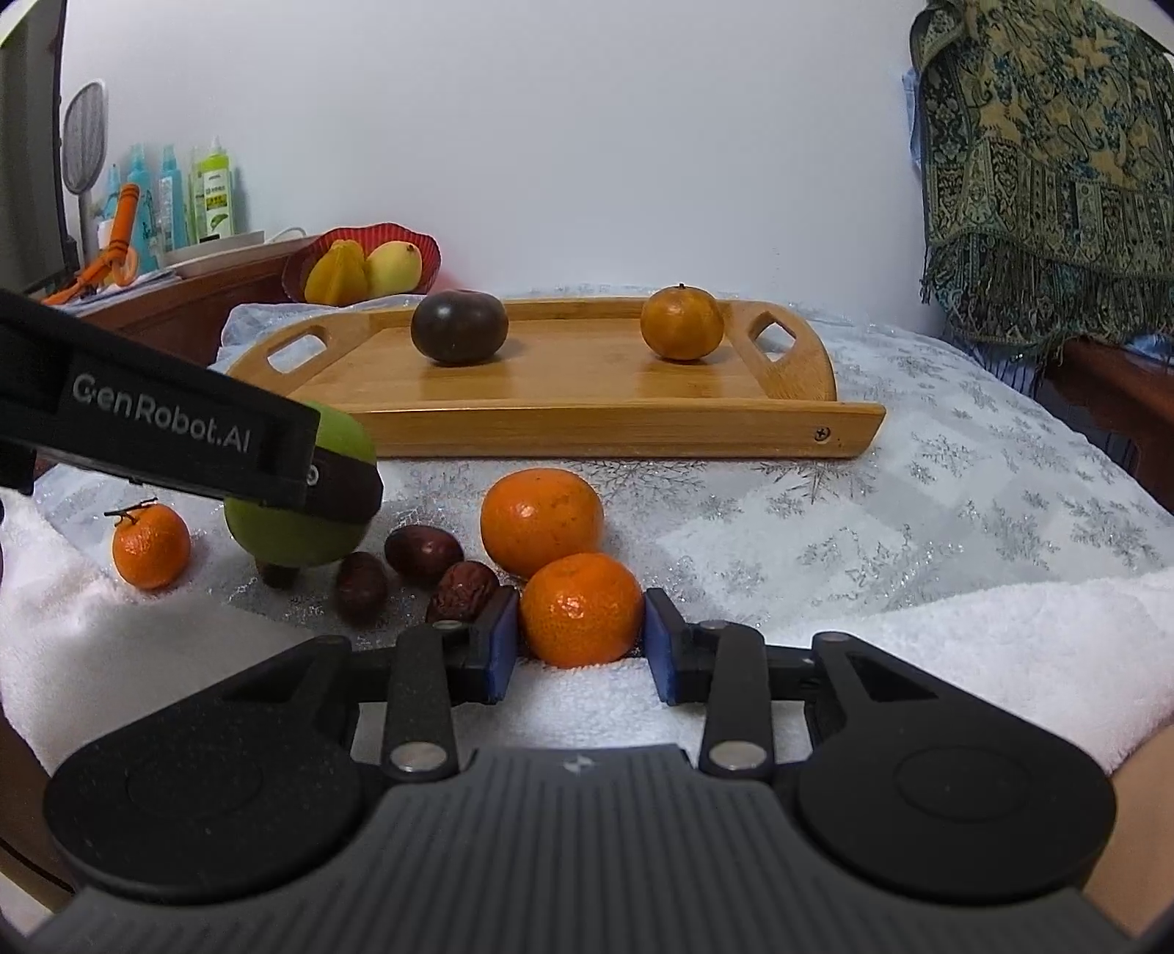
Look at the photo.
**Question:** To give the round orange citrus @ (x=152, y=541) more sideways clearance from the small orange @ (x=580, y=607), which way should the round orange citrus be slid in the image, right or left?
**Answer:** Left.

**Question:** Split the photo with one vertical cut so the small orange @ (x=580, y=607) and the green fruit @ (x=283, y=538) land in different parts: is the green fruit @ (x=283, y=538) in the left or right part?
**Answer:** Left.

